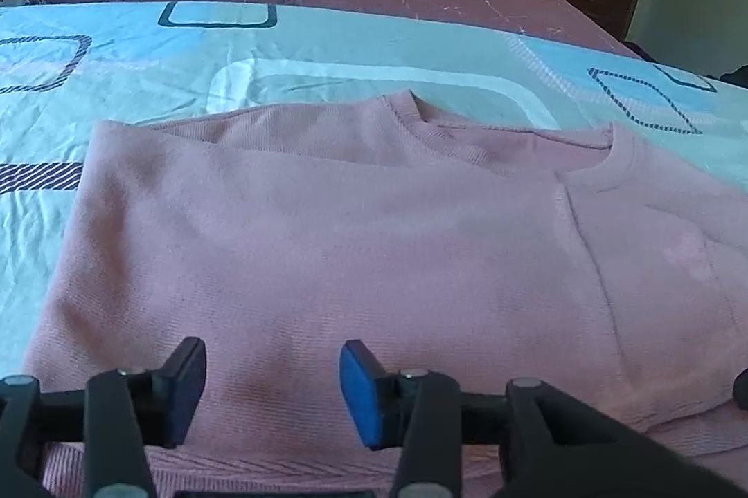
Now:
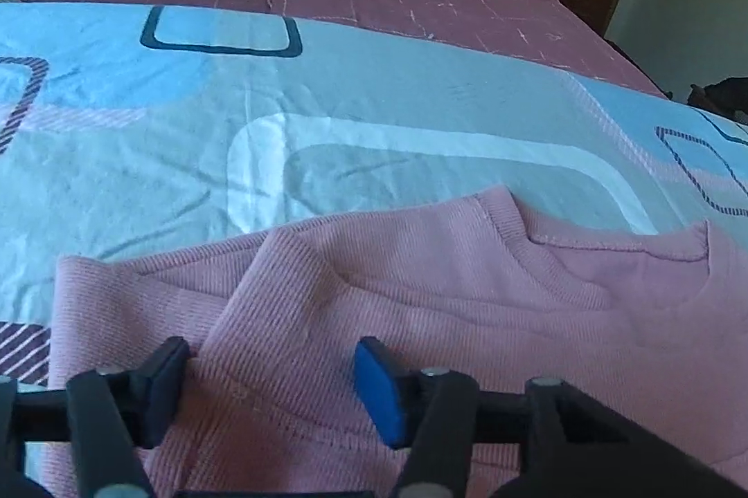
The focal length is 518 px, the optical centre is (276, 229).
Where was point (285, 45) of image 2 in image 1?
[264, 20]
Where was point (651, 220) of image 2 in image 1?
[557, 122]
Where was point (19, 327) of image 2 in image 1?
[67, 164]
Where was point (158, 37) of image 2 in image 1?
[171, 19]
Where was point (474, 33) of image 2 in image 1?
hidden
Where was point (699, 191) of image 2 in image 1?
[623, 111]
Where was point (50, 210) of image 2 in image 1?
[92, 111]
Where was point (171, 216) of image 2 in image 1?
[169, 111]
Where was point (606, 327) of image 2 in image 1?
[481, 170]
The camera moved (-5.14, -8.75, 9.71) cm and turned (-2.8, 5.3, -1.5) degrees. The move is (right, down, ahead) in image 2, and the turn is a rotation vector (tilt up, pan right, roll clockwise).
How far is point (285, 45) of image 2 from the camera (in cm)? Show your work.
Match in image 1: (264, 20)
Lens distortion: too large to triangulate
Depth by eye: about 32.9 cm
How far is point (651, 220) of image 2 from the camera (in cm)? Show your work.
Match in image 1: (557, 122)
Lens distortion: too large to triangulate
Depth by eye: about 26.1 cm
